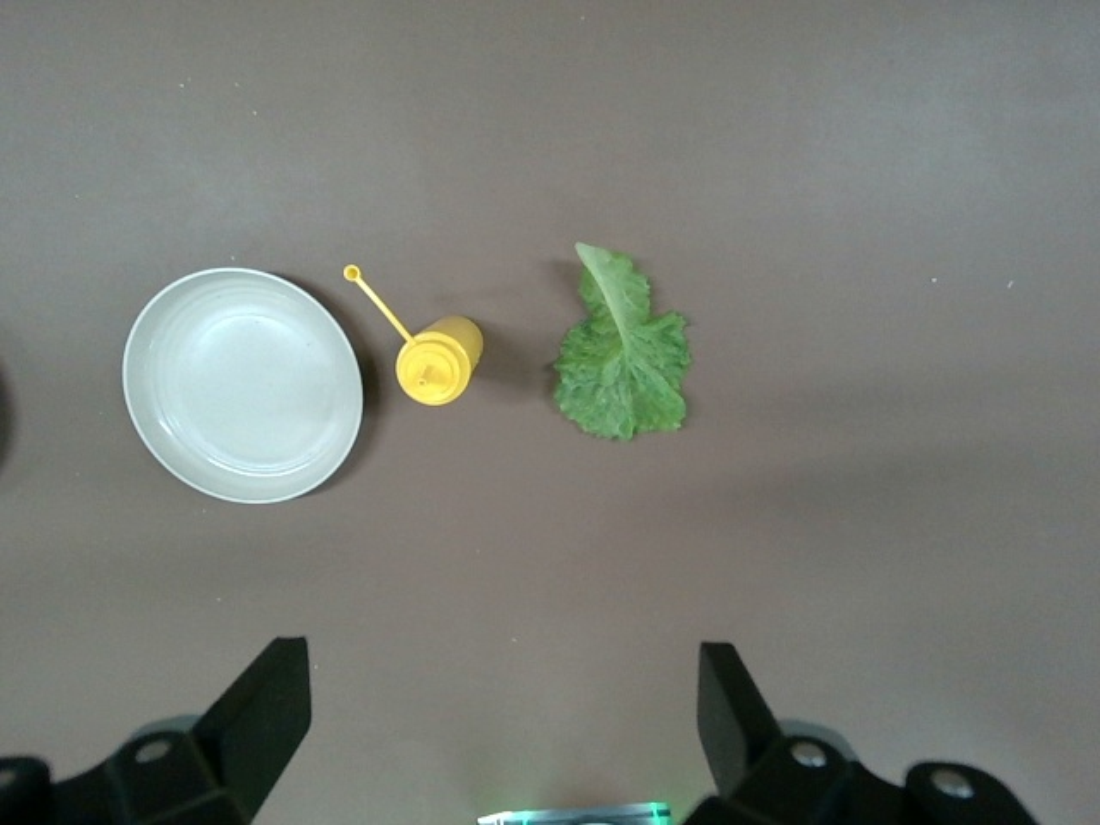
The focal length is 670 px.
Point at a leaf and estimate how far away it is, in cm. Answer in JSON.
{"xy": [624, 360], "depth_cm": 54.2}
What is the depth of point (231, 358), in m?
0.560
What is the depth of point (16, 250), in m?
0.545
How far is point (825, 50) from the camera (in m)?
0.510
